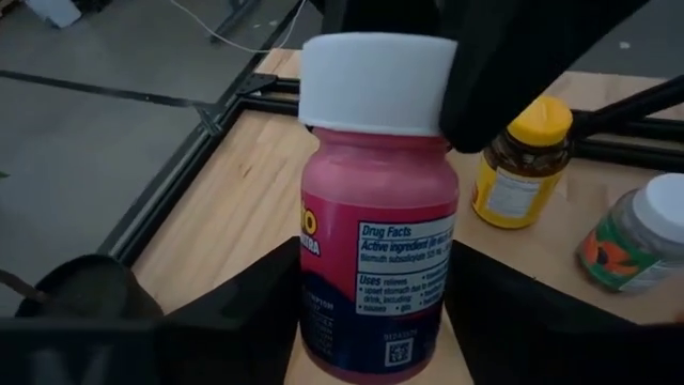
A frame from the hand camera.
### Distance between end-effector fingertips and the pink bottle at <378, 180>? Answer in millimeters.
I estimate 46 mm.

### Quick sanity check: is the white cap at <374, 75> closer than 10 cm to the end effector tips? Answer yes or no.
Yes.

